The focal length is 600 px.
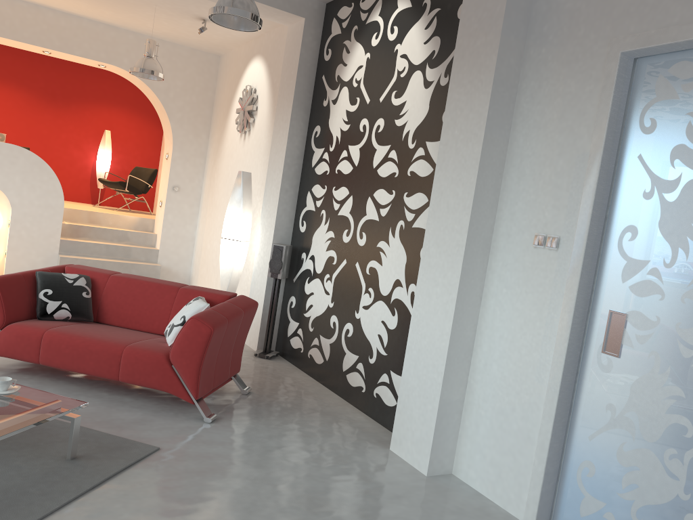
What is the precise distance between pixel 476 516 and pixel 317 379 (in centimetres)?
234

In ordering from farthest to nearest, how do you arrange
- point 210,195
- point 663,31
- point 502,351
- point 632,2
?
point 210,195
point 502,351
point 632,2
point 663,31

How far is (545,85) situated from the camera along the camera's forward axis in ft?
11.1

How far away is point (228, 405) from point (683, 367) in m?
2.92

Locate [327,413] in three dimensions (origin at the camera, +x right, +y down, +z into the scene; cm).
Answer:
(-14, 115, 449)

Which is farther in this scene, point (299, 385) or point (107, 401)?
point (299, 385)

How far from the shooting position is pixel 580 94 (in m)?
3.16

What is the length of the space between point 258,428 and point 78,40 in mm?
6206

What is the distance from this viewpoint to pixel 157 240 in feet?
28.9

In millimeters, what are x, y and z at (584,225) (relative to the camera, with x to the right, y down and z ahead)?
(1204, -176, 3038)

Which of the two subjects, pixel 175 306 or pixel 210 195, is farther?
pixel 210 195

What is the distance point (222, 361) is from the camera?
431cm

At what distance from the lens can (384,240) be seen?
4613 mm

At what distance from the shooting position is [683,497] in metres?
2.60

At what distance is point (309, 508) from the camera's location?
9.87 feet

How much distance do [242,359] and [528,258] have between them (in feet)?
10.5

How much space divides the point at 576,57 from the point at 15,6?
705cm

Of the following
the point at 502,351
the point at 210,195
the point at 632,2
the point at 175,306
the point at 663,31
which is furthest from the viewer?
the point at 210,195

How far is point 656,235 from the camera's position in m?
2.82

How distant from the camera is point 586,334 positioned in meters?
3.12

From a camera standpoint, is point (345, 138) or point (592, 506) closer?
point (592, 506)

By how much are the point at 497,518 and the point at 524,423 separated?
1.71 feet

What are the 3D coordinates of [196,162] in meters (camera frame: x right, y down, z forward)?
(-2.19, -1.42, 8.75)
